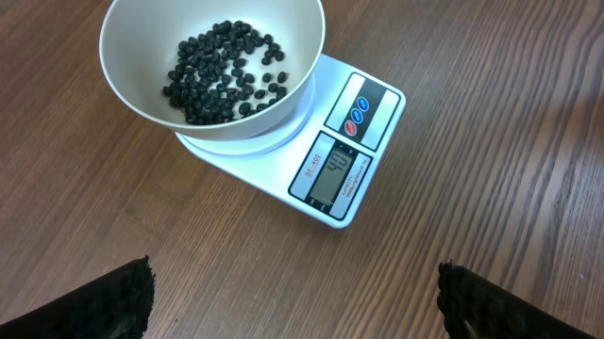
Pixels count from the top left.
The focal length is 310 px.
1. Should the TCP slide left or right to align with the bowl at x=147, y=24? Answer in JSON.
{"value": "left"}
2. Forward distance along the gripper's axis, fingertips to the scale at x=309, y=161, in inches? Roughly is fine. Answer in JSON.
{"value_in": 7}
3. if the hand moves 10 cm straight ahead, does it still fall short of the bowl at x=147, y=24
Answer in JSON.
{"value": true}
